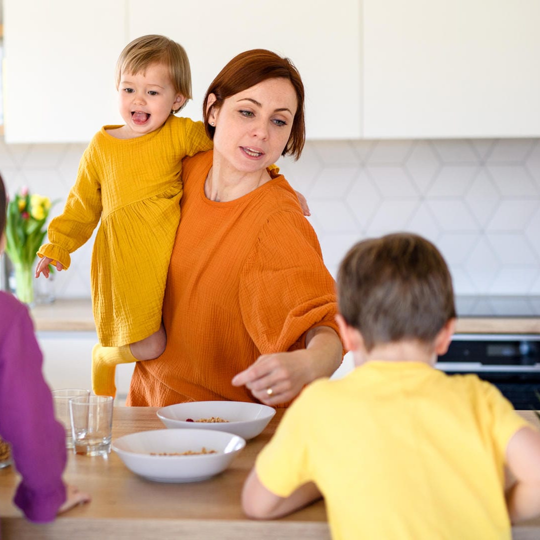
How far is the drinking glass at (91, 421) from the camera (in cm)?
139.8
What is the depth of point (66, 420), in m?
1.454
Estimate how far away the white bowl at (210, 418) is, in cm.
151.3
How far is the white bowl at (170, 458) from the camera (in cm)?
127.1
